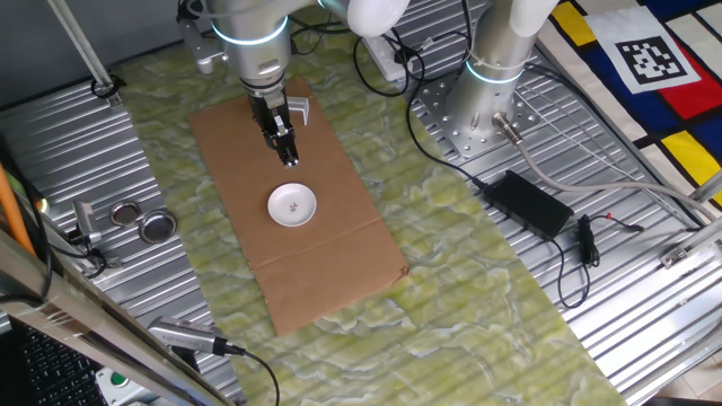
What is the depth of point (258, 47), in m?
0.707
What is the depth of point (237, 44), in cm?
70.9
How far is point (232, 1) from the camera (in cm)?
62.8
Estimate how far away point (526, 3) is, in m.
0.890
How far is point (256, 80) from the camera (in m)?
0.759
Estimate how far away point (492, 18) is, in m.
0.979
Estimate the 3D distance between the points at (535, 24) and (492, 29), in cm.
7.8
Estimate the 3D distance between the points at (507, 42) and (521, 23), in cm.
5.7
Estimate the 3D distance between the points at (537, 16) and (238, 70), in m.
0.550
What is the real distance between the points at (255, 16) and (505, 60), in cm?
57.1
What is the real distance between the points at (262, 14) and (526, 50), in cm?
58.7
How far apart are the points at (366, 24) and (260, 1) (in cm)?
13.3
